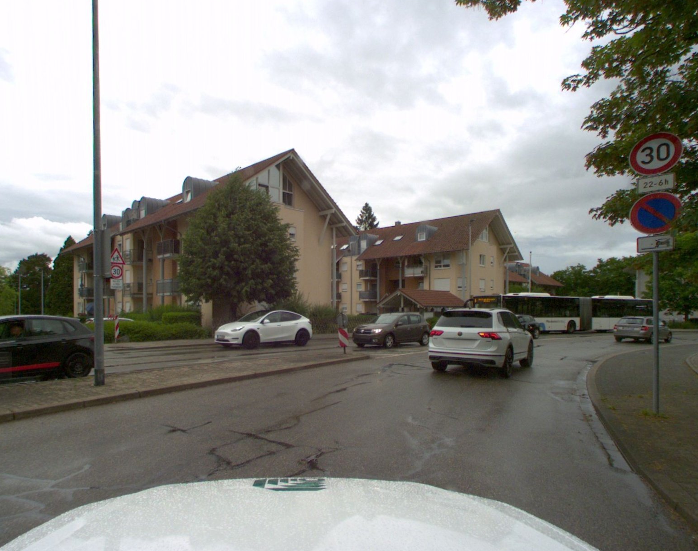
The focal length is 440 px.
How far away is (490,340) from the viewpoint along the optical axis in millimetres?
10352

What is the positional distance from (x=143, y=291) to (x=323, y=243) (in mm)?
17232

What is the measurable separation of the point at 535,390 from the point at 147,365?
9240mm

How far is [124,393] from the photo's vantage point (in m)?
6.73

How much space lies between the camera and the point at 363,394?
26.0 ft

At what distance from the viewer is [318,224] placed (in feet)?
119

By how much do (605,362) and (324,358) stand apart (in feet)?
30.6

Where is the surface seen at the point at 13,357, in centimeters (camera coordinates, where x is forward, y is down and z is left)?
(772, 158, 667)

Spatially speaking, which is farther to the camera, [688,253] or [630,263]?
[630,263]

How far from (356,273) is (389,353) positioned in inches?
1708

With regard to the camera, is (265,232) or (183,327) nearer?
(183,327)

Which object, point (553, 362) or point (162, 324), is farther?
point (162, 324)

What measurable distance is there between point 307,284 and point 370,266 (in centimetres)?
2557

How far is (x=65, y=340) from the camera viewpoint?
8.60m

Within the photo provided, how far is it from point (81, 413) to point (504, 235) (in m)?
56.5

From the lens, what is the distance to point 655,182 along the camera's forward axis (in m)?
7.20

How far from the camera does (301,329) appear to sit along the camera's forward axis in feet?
64.4

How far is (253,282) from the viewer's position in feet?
73.6

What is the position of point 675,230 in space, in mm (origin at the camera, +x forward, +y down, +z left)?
(6778, -567, -4311)

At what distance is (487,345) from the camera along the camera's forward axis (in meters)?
10.4

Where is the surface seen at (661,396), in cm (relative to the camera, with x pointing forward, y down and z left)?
(880, 221, -554)

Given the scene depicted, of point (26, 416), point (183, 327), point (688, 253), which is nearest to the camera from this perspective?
point (26, 416)

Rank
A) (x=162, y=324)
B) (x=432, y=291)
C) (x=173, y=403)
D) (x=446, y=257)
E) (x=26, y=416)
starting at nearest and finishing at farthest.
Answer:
(x=26, y=416)
(x=173, y=403)
(x=162, y=324)
(x=432, y=291)
(x=446, y=257)
